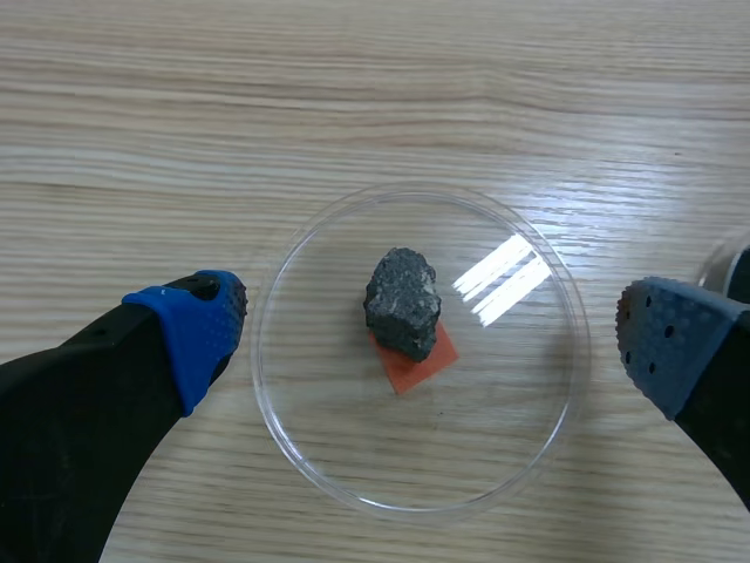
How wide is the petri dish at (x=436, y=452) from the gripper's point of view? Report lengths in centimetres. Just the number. 9.9
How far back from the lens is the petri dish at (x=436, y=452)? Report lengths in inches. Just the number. 5.1
